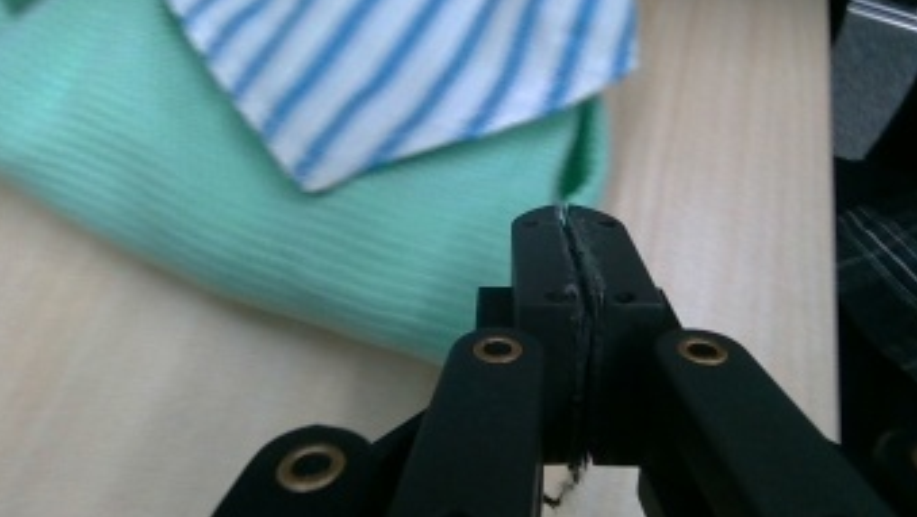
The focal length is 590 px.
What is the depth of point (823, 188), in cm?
18.7
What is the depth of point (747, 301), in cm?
16.6
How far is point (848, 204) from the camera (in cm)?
28.0
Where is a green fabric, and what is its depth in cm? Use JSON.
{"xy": [82, 104], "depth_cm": 13.6}
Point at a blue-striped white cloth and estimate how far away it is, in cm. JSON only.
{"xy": [393, 36], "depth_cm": 15.1}
